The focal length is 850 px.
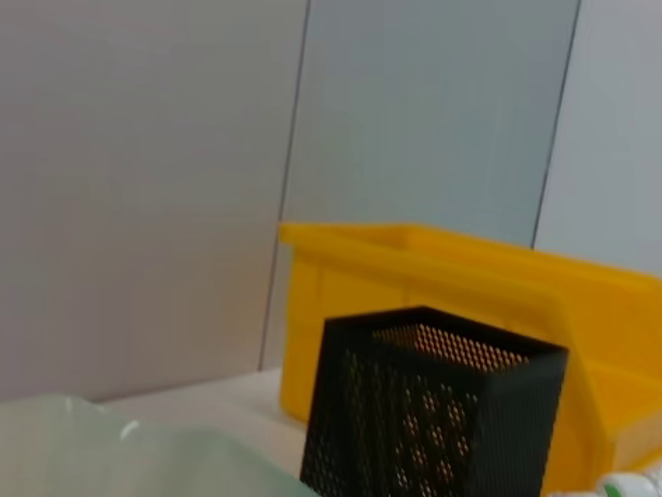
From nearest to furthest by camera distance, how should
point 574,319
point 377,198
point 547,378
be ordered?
point 547,378
point 574,319
point 377,198

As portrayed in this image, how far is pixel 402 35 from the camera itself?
2.166ft

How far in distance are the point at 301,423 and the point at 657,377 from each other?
0.709 ft

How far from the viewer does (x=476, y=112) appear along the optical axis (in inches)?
30.45

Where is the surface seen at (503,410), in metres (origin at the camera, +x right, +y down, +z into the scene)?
(0.060, 0.057, 0.296)

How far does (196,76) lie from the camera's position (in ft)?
1.681

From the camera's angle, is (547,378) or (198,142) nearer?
(547,378)

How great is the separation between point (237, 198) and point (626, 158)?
1.608 ft

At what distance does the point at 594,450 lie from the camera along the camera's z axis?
0.403 metres

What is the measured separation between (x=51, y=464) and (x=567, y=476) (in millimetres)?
238

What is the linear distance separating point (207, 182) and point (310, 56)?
11.9 centimetres

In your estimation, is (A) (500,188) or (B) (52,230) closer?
(B) (52,230)

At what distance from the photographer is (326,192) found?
62.8 centimetres

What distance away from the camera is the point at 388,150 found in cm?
67.8

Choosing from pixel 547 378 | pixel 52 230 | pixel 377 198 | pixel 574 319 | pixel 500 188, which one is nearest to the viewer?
pixel 547 378

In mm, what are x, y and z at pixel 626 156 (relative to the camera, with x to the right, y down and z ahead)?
(303, -95, 880)

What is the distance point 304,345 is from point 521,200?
42.8 centimetres

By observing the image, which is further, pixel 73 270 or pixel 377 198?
pixel 377 198

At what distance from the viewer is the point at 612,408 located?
0.509 meters

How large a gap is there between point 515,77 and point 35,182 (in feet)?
1.674

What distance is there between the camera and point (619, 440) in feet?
1.353

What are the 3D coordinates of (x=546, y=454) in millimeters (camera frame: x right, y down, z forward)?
(85, 81, 335)

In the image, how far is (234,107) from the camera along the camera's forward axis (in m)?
0.540
